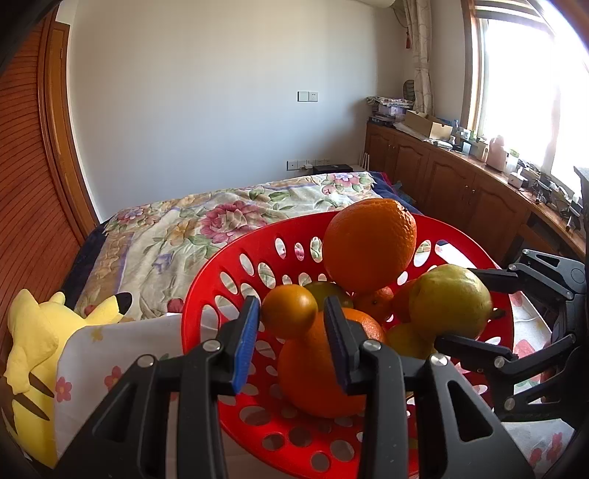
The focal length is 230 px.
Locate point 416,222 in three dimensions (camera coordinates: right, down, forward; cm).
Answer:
(13.1, -2.3, 21.2)

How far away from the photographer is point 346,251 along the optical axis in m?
0.17

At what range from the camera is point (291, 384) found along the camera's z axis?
0.382 feet

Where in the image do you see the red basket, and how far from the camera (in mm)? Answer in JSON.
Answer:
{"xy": [228, 265], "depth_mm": 169}

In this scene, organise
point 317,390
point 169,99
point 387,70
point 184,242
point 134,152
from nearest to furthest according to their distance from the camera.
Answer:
point 317,390
point 184,242
point 169,99
point 134,152
point 387,70

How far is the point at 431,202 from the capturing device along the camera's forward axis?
135.4cm

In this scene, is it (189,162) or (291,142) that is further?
(291,142)

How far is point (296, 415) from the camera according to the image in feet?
0.40

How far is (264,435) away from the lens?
0.08 metres

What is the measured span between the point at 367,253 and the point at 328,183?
3.247 ft

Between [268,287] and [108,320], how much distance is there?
0.45 meters

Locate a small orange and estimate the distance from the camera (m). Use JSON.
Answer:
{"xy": [289, 311], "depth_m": 0.112}

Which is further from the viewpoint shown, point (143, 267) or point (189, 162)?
point (189, 162)

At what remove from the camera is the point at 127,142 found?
1.25 meters

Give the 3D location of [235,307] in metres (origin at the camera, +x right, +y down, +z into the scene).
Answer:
(-0.044, 0.049, 0.168)

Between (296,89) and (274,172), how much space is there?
0.73 metres

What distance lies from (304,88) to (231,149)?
0.76m

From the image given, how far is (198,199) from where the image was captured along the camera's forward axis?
1002mm

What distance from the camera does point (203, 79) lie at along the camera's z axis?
1.20 m
